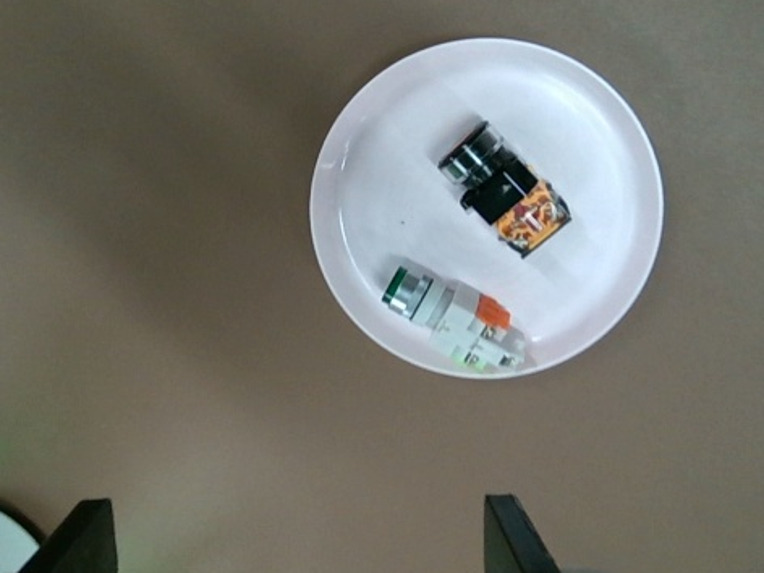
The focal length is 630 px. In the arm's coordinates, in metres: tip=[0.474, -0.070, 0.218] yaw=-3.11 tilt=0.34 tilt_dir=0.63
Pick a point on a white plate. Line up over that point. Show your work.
White plate: at (386, 207)
Spot straight below the gripper: (420, 280)
Error right in the picture ≈ -0.023 m
Error up in the picture ≈ 0.036 m
Picture right, in the arm's axes = (cos(yaw), sin(yaw)) = (cos(-3.11), sin(-3.11)) = (-1.000, -0.032)
Picture up, in the arm's axes = (-sin(yaw), cos(yaw)) = (0.032, -1.000)
Move = error right × picture right + error up × picture up = -0.023 × (-1.000, -0.032) + 0.036 × (0.032, -1.000) = (0.024, -0.035) m
Target = tip + move = (0.474, -0.070) + (0.024, -0.035) = (0.498, -0.105) m
Distance to move = √(0.024² + (-0.035)²) = 0.042 m
Lined up already (within 0.02 m)? 0.042 ≥ 0.02, so no
